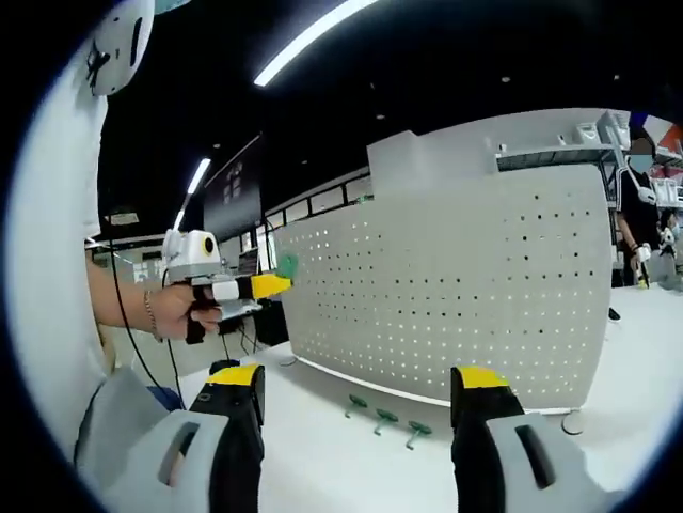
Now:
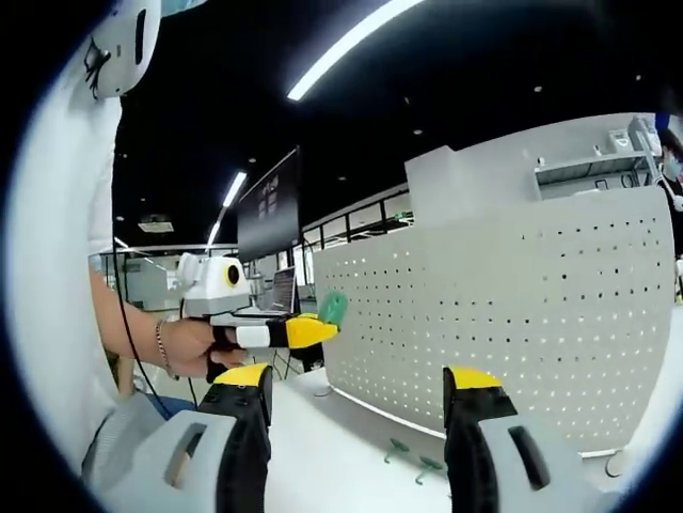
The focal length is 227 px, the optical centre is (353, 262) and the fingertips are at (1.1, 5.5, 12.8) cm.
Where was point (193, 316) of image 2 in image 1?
[177, 281]
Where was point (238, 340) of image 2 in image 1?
[214, 295]
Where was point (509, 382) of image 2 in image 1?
[464, 353]
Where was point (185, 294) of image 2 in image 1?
[168, 264]
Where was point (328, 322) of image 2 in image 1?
[283, 276]
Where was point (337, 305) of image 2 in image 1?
[290, 262]
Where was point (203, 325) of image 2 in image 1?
[185, 287]
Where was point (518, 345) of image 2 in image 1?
[470, 319]
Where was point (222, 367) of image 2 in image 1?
[199, 325]
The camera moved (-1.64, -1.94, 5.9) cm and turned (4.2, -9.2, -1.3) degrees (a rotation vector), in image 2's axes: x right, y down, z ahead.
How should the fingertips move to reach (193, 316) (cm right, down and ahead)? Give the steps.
In image 1: (177, 281)
Lens distortion: too large to triangulate
Depth by eye ≈ 20.0 cm
Right of the camera ≈ -17.8 cm
Down from the camera ≈ 6.0 cm
From the fingertips = (right, down, depth) - fingertips = (-17.8, 6.0, 20.0) - (1.1, 5.5, 12.8) = (-18.9, 0.5, 7.2) cm
Between the fingers? no
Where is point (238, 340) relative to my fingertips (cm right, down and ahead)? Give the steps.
In image 1: (214, 295)
Lens distortion: too large to triangulate
Depth by eye ≈ 18.6 cm
Right of the camera ≈ -10.9 cm
Down from the camera ≈ 7.4 cm
From the fingertips = (right, down, depth) - fingertips = (-10.9, 7.4, 18.6) - (1.1, 5.5, 12.8) = (-12.0, 1.9, 5.8) cm
Between the fingers? no
